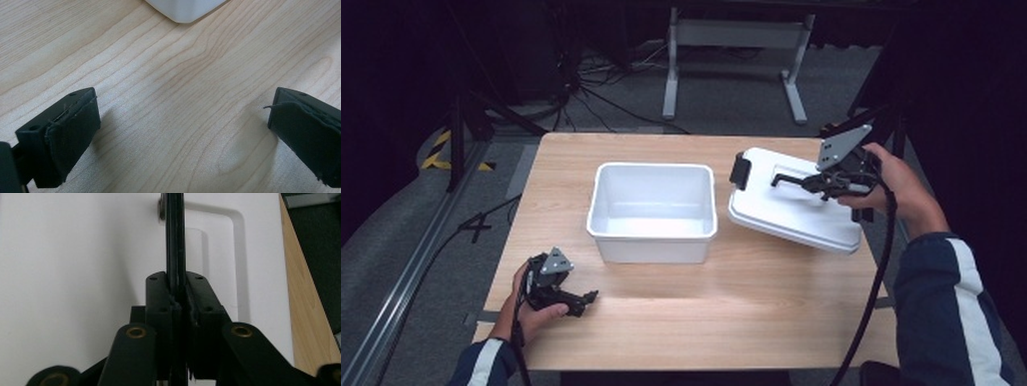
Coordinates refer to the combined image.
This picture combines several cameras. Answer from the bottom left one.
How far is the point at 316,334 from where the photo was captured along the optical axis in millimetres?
414

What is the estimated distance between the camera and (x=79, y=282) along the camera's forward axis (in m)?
0.17

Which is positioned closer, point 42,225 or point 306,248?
point 42,225

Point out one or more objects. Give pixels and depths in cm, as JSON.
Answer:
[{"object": "handle", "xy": [174, 224], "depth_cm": 9.8}, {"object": "lid", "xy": [83, 252], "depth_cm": 17.8}]

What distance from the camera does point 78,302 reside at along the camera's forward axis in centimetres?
17.3

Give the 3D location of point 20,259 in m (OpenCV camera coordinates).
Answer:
(-0.102, -0.020, 0.159)

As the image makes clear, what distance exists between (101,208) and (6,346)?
0.12m

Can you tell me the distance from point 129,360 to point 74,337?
4.82 inches

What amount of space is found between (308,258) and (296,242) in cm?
99.7

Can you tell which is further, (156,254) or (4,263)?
(156,254)

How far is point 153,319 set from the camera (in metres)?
0.08

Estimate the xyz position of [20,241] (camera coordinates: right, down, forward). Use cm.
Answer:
(-10.3, -3.3, 16.0)

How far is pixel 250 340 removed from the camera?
7.1 cm

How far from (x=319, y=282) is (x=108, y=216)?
1.36 meters

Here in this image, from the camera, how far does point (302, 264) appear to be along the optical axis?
41.9 cm

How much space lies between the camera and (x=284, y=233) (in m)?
0.41

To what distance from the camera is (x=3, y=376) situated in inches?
5.62

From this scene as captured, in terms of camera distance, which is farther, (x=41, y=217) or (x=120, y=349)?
(x=41, y=217)
